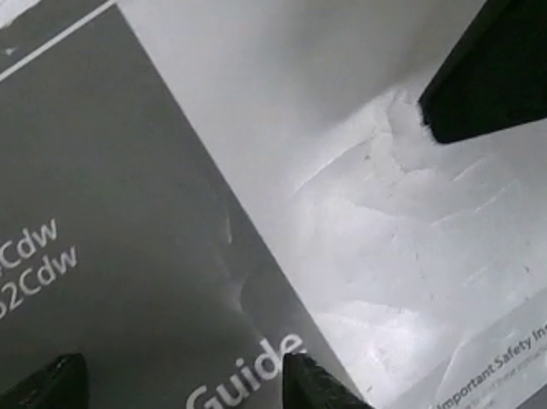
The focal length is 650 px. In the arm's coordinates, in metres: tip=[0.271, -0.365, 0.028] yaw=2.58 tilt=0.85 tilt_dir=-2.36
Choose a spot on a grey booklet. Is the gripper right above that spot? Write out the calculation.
Grey booklet: at (32, 208)
Where the gripper would land: (168, 357)
Error right in the picture ≈ -0.031 m
Error up in the picture ≈ 0.037 m
Picture right, in the arm's axes = (cos(yaw), sin(yaw)) = (cos(2.58), sin(2.58)) = (-0.846, 0.533)
Picture up, in the arm's axes = (-sin(yaw), cos(yaw)) = (-0.533, -0.846)
Move = error right × picture right + error up × picture up = -0.031 × (-0.846, 0.533) + 0.037 × (-0.533, -0.846) = (0.007, -0.048) m
Goal = tip + move = (0.271, -0.365) + (0.007, -0.048) = (0.278, -0.413) m
Distance to move = √(0.007² + (-0.048)²) = 0.049 m
Lined up (within 0.02 m)? 0.049 ≥ 0.02, so no
